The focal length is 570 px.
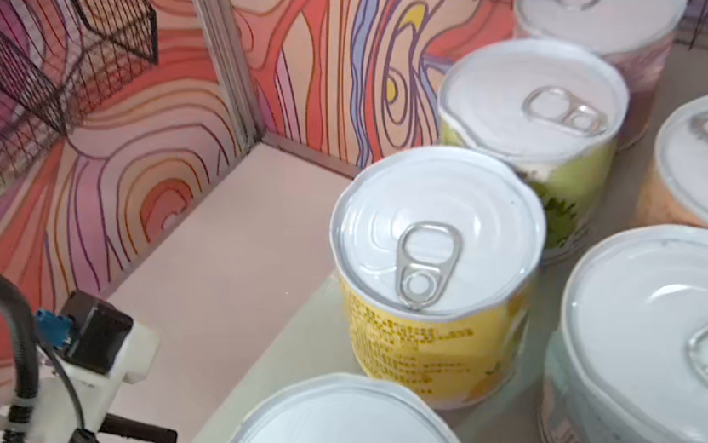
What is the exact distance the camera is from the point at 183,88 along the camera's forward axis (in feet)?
2.693

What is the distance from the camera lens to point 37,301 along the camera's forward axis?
0.733 m

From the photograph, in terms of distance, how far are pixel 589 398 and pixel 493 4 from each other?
0.499m

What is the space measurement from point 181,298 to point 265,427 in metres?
0.598

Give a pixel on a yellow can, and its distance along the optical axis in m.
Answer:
[437, 279], 0.192 m

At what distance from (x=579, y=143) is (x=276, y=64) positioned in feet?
2.186

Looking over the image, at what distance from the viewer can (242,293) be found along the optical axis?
722 millimetres

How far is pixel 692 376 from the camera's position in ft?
0.527

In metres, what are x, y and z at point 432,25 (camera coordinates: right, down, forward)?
(0.084, -0.203, 0.645)

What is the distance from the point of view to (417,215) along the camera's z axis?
21.1cm

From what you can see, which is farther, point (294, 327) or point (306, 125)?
point (306, 125)

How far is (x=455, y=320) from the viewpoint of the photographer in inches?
7.21

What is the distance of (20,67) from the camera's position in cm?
60.8

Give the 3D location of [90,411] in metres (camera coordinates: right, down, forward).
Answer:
(-0.133, 0.090, 0.279)

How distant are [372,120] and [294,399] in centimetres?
64.9

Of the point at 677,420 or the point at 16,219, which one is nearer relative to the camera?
the point at 677,420

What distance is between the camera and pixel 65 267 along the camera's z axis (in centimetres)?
75.3

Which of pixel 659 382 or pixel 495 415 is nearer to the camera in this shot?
pixel 659 382

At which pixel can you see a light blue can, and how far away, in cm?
(699, 385), 15.9 cm
